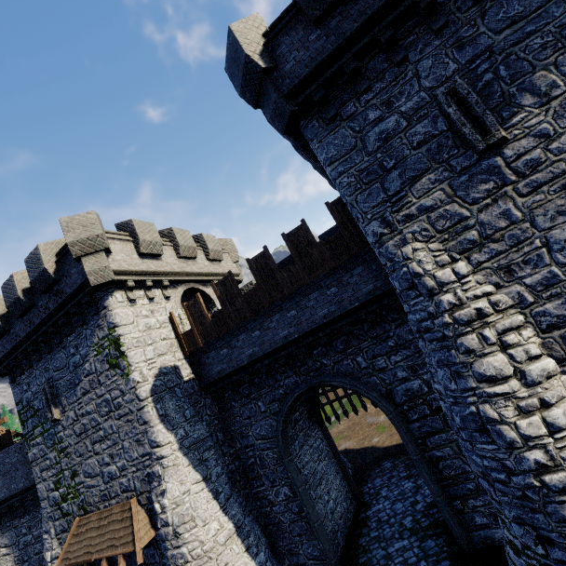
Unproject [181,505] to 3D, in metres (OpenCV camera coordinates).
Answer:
(-3.56, 7.82, 10.56)

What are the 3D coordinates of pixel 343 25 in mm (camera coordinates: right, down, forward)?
(1549, -6589, 7515)

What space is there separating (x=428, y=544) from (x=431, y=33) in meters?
15.9

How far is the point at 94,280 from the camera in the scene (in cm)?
1200

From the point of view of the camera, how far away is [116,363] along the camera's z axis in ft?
39.8

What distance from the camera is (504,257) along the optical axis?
6.60 meters

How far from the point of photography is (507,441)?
240 inches

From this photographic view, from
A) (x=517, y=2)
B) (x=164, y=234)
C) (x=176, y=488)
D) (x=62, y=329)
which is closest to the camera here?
(x=517, y=2)

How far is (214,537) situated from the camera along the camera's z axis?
10458 millimetres

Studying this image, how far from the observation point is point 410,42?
732cm

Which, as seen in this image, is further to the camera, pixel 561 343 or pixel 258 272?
pixel 258 272

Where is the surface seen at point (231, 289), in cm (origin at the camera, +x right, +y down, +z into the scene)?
(-224, 25, 1276)

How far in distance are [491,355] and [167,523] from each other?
11641 mm

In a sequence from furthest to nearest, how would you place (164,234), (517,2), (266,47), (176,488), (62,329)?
(164,234) > (62,329) > (176,488) > (266,47) > (517,2)

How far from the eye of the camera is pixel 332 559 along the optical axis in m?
11.6

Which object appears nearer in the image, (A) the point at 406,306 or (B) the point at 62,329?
(A) the point at 406,306

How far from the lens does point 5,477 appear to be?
57.5 feet

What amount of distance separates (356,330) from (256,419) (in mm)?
6026

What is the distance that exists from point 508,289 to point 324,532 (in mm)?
11423

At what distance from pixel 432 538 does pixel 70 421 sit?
15608 millimetres

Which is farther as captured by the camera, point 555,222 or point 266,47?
point 266,47

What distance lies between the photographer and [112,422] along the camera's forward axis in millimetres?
12302

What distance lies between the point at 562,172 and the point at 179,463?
46.1 ft
